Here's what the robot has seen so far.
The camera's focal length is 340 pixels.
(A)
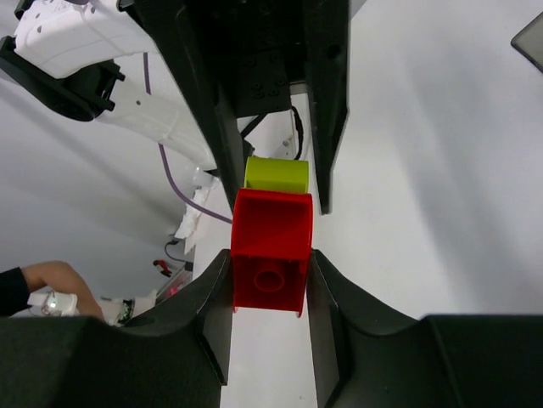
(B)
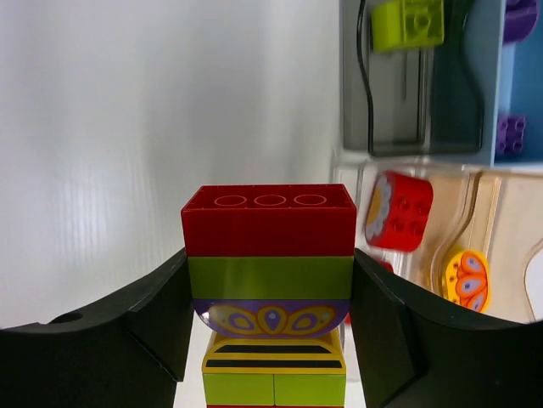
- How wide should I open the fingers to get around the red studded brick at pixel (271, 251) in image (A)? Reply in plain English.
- It measures about 32 millimetres.
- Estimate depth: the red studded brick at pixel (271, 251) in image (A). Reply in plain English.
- The camera is 133 millimetres from the red studded brick at pixel (271, 251) in image (A).
